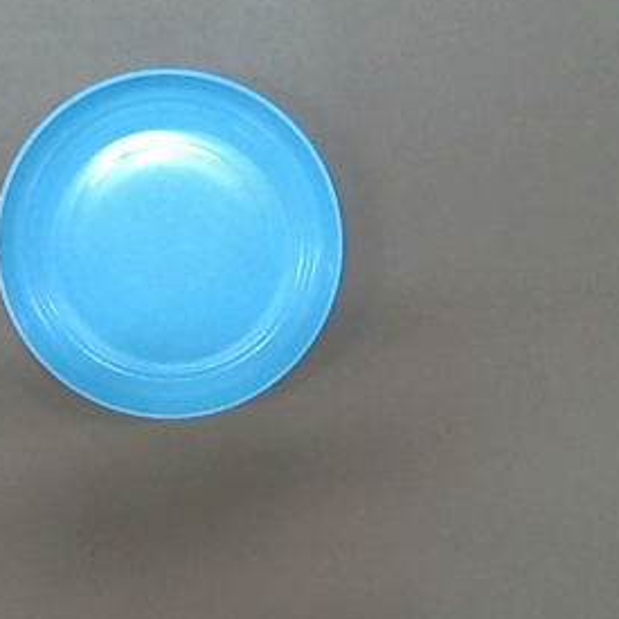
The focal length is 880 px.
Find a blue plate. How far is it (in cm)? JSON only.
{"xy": [172, 239], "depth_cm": 50.9}
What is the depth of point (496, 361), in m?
0.541
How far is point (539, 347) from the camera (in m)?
0.539
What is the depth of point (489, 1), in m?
0.489
